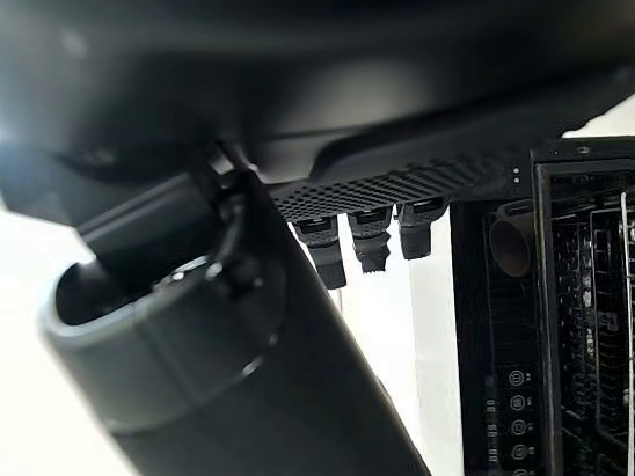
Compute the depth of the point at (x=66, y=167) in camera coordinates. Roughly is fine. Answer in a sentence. The point at (x=66, y=167) has a depth from the camera of 2 in.
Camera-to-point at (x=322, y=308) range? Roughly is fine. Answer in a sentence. The camera sees the point at (x=322, y=308) at a depth of 3 in.
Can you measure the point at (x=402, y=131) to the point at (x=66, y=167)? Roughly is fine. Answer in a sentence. Taking depth into account, the point at (x=402, y=131) and the point at (x=66, y=167) are 2 in apart.
